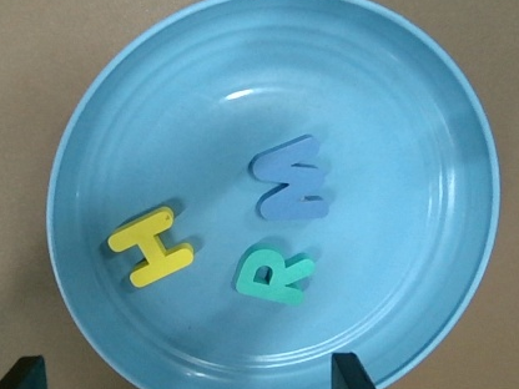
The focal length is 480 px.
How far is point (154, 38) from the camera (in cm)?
18.5
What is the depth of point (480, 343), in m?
0.26
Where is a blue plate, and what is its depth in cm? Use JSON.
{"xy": [253, 70], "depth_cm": 20.8}
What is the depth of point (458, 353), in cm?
26.1
